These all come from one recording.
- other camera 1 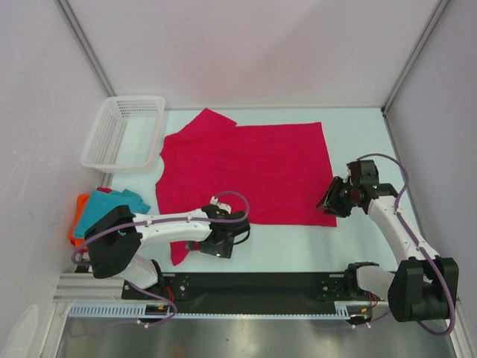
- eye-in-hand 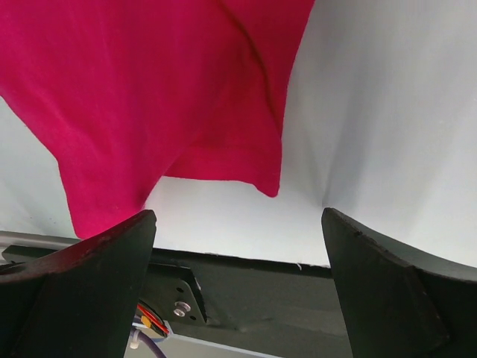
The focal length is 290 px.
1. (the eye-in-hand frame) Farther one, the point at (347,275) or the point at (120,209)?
the point at (120,209)
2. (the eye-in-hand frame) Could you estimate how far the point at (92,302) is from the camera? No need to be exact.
87 mm
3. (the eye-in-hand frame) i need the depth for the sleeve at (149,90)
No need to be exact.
133 mm
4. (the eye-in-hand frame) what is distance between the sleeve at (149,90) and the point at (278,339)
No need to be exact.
222 mm
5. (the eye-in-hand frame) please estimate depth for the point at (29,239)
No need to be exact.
262 mm
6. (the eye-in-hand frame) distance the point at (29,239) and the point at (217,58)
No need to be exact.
255 mm
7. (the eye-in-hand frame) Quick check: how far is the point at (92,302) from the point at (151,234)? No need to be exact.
56 mm
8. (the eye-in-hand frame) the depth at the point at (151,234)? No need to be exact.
141 mm
